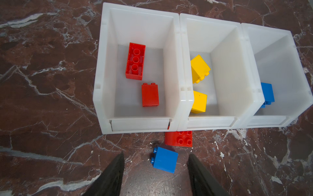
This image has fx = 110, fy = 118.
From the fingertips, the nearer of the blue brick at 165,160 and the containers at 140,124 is the containers.
